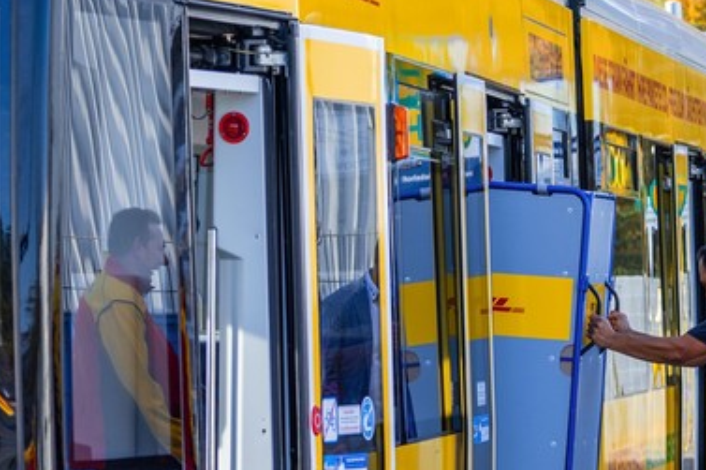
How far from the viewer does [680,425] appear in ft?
43.4

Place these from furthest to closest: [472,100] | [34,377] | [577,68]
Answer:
[577,68], [472,100], [34,377]

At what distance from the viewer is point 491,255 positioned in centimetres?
905

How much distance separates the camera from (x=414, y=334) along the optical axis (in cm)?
790

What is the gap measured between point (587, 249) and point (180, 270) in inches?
129

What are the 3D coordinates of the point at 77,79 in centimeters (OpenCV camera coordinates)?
(-68, -38, 577)

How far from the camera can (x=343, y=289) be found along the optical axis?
273 inches

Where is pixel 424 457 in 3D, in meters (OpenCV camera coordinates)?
(0.24, 0.75, 7.90)

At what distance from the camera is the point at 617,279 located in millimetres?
11551

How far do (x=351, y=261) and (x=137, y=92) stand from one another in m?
1.24

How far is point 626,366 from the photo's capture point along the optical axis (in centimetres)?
1156

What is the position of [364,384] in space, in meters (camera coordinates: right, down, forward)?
(0.03, 0.45, 7.05)

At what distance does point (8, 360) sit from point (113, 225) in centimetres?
49

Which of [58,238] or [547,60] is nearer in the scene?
[58,238]

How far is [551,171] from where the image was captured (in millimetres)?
10541

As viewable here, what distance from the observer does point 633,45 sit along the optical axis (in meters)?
12.7

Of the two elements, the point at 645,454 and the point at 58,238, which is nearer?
the point at 58,238

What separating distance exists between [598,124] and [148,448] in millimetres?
5976

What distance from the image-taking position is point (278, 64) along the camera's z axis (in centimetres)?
664

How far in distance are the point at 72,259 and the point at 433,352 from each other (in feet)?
8.56

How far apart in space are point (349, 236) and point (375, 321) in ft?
1.04

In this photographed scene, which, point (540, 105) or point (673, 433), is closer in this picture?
point (540, 105)

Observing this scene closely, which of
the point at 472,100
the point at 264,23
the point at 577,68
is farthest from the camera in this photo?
the point at 577,68
